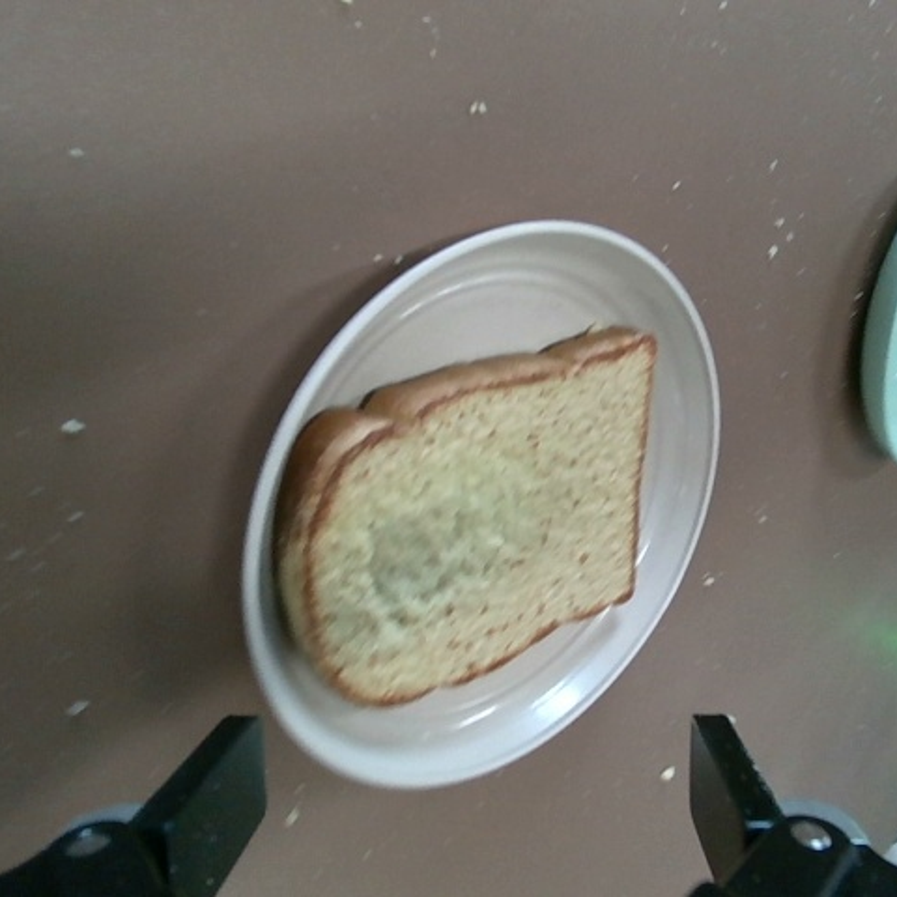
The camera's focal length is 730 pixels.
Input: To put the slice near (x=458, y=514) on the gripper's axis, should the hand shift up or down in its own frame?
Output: up
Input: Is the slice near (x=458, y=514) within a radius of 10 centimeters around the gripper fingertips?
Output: yes
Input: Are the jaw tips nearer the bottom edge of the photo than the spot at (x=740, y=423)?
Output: yes
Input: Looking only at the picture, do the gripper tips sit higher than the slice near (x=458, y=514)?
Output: no
